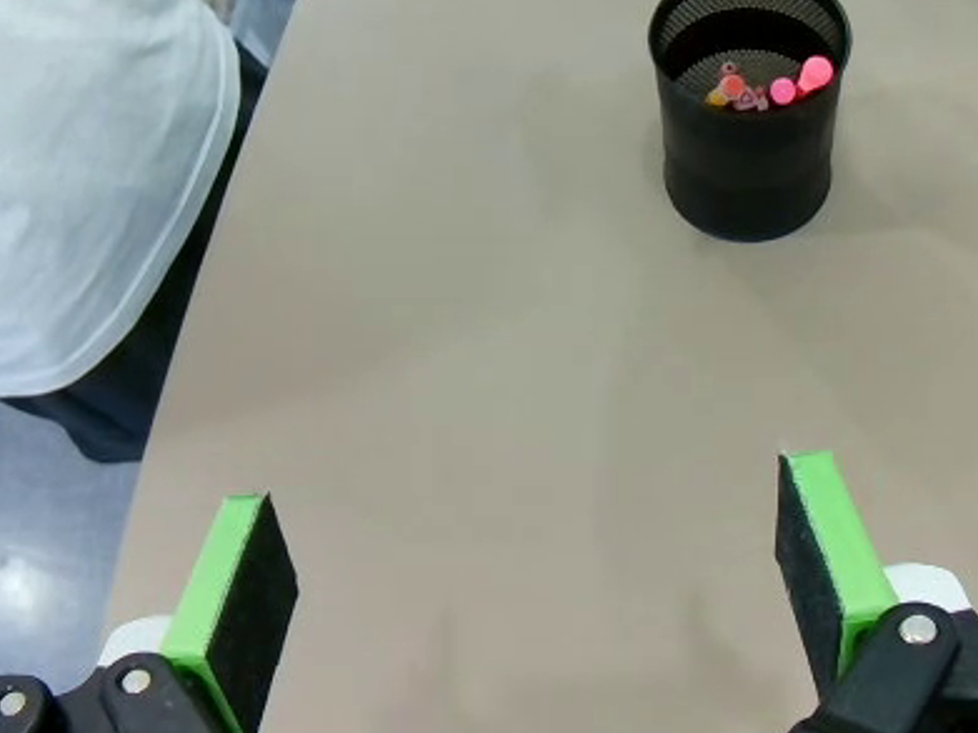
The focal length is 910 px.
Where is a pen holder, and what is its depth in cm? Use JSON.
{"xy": [744, 173], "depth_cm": 37.1}
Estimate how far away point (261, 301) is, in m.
0.46
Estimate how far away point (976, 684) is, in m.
0.09
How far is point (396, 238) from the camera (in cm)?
45.8
